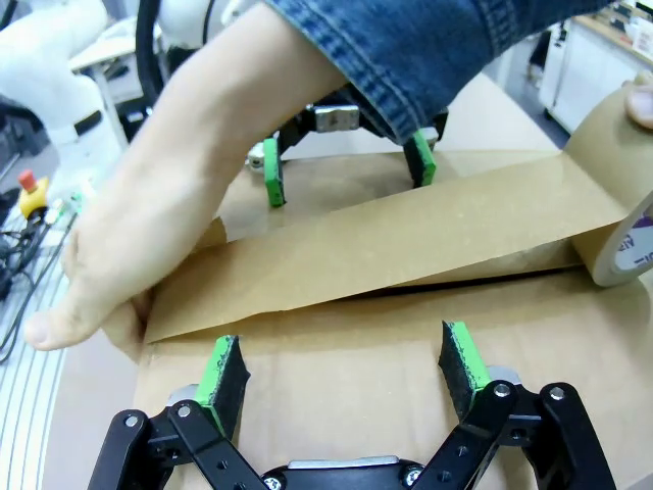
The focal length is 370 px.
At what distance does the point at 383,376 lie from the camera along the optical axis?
0.491 feet

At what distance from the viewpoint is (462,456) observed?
0.236 feet

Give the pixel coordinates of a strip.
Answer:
[408,246]

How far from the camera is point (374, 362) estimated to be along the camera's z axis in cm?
15.5

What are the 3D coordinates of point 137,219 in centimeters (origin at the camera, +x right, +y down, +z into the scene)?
(-7.8, -1.5, 14.5)

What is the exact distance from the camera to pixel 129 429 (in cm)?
8.4

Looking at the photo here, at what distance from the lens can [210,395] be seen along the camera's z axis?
0.337ft

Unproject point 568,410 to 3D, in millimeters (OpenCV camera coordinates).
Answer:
(68, 42, 79)

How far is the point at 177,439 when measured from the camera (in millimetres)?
88

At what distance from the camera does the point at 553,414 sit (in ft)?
0.26

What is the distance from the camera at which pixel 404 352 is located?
157mm
